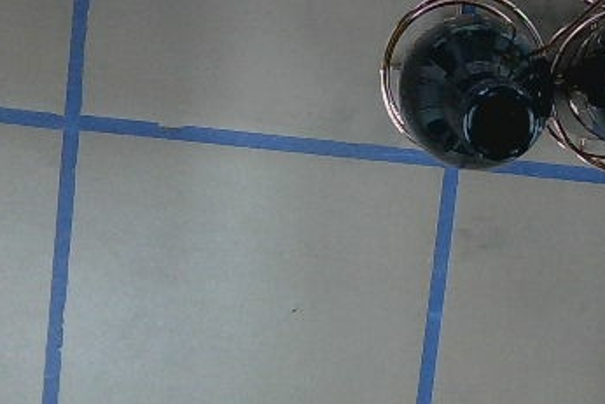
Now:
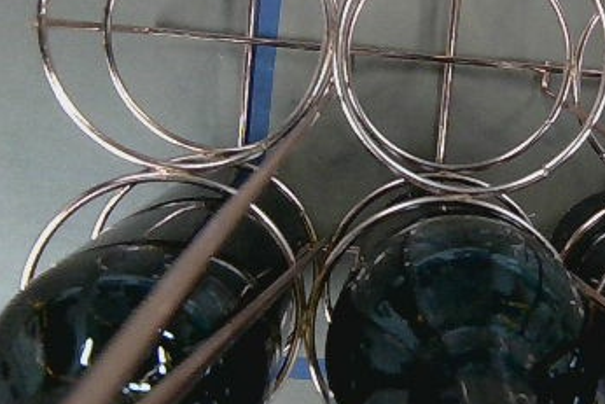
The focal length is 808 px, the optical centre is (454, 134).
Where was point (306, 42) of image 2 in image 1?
out of view
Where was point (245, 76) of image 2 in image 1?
out of view
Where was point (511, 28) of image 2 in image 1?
out of view
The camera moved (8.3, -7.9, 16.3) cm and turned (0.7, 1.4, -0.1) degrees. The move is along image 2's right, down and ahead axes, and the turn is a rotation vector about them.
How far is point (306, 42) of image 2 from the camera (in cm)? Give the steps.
In image 1: out of view, so can't triangulate
Depth by eye ≈ 34.9 cm
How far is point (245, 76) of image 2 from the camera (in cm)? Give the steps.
In image 1: out of view, so can't triangulate
Depth by eye ≈ 34.9 cm
